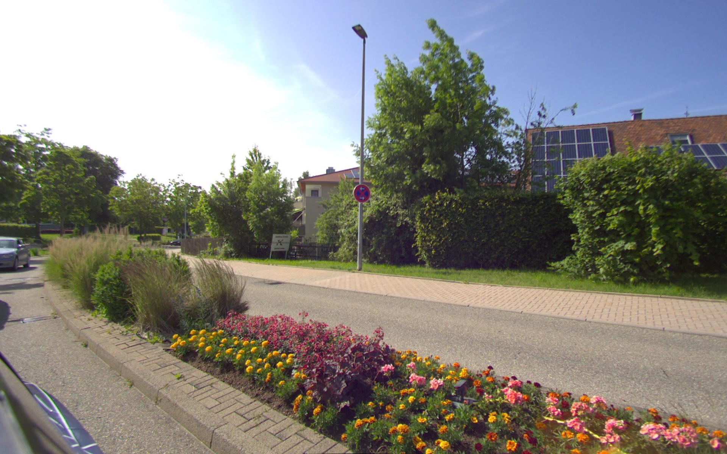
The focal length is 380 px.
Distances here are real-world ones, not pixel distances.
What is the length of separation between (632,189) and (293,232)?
15.0 m

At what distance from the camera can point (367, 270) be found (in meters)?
13.1

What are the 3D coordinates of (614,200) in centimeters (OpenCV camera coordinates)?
(563, -53, 830)

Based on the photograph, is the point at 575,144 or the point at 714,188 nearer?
the point at 714,188

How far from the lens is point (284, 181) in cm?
2078

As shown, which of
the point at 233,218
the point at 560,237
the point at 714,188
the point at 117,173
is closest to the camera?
the point at 714,188

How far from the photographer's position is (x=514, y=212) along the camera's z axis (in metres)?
10.9

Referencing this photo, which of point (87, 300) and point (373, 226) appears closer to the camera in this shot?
point (87, 300)

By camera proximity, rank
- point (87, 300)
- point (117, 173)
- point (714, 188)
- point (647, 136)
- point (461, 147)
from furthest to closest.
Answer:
1. point (117, 173)
2. point (647, 136)
3. point (461, 147)
4. point (714, 188)
5. point (87, 300)

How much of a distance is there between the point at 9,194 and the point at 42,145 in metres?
31.1

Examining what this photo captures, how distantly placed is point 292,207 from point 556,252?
1276 centimetres

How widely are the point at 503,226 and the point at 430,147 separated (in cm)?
404

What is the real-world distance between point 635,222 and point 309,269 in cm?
1017

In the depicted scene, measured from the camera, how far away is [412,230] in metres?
13.8

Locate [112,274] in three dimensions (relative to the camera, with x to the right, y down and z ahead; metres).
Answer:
(-3.83, 0.75, 5.90)

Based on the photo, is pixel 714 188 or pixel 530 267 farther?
pixel 530 267

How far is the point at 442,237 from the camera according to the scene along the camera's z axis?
11842 mm

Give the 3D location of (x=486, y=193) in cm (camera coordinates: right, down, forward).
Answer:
(435, -108, 1280)

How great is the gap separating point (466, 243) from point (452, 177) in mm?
2873

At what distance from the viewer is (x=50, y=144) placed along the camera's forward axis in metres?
52.4

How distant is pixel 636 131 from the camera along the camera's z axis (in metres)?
27.2

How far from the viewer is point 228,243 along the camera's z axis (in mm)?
19943

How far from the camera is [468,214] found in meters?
11.4
